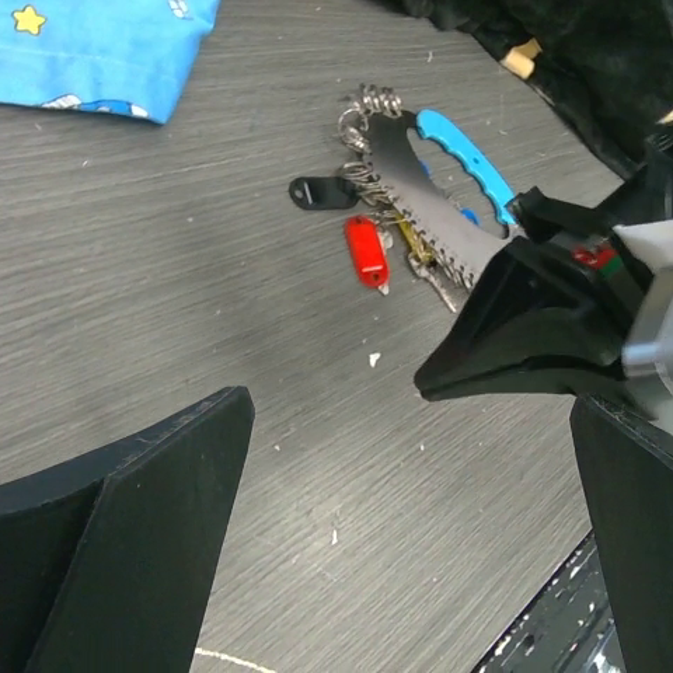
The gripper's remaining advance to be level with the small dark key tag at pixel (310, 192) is 207 mm.
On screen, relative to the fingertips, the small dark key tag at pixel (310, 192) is higher.
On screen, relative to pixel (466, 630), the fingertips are higher.
